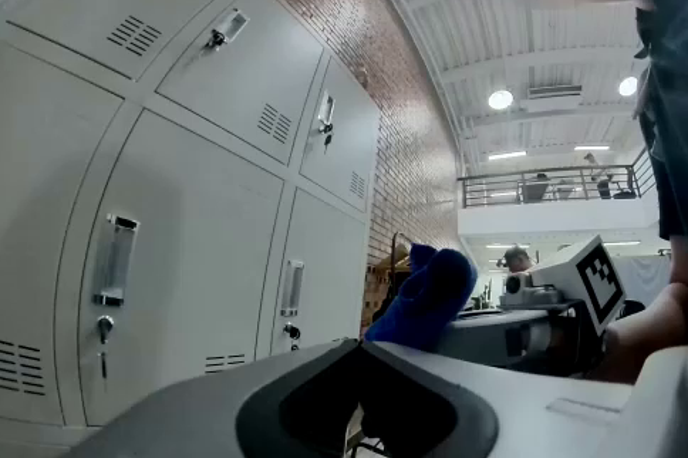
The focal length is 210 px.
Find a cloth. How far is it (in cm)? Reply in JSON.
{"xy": [422, 299], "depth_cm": 11.6}
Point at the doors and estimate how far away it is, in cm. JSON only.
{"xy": [174, 262], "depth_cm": 23.1}
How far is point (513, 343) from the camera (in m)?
0.121
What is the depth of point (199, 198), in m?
0.263
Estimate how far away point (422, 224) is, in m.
2.542
